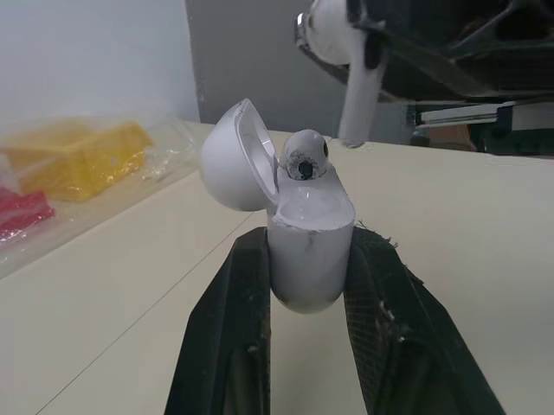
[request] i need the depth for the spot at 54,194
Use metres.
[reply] The spot at 54,194 sits about 0.412 metres away.
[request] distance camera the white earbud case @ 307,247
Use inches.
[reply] The white earbud case @ 307,247 sits about 2.9 inches away.
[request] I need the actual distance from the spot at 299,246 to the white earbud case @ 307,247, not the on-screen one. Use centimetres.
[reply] 0.2 centimetres or so.
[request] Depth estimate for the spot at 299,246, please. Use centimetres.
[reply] Roughly 7.3 centimetres.
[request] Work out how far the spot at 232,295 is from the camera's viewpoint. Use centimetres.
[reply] Around 6.5 centimetres.
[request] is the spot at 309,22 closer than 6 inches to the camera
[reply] yes
